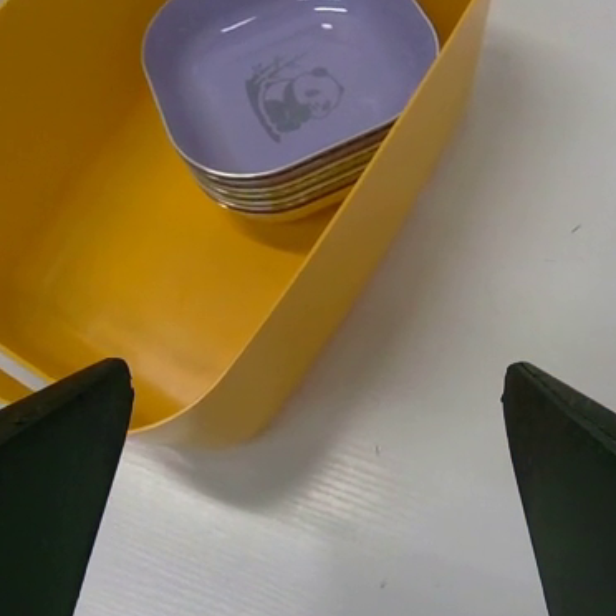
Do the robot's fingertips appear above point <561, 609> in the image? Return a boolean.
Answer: True
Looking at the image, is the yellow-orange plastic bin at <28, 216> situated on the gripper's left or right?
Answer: left
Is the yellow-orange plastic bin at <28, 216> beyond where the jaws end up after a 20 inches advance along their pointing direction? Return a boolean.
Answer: False
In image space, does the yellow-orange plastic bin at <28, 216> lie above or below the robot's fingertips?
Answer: Above
